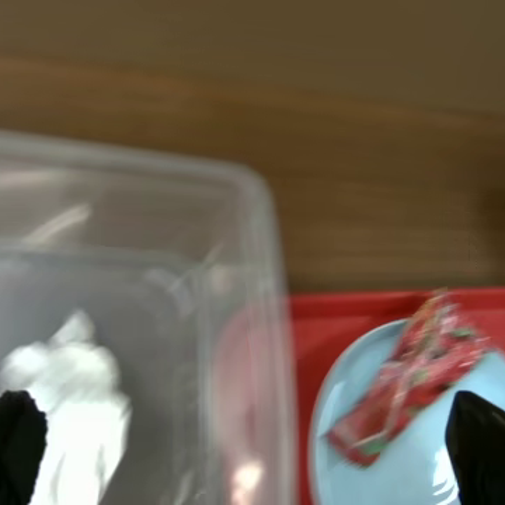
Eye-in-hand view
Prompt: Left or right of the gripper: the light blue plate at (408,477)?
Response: Right.

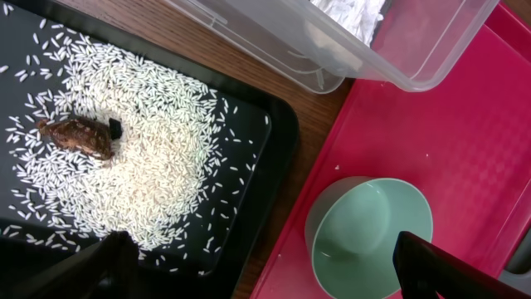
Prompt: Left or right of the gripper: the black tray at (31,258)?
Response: Left.

